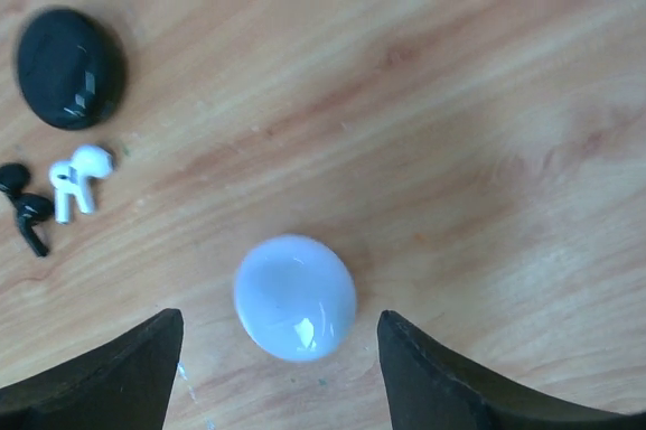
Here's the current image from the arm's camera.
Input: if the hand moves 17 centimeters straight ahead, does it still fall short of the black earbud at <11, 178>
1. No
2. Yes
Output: 1. No
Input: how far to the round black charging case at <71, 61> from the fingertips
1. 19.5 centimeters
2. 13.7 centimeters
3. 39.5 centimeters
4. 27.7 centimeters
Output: 2. 13.7 centimeters
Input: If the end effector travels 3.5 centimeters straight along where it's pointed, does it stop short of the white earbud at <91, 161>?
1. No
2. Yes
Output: 2. Yes
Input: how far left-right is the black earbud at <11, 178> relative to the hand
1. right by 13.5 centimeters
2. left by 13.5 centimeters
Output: 2. left by 13.5 centimeters
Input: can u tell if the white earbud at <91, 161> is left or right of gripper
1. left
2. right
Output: 1. left
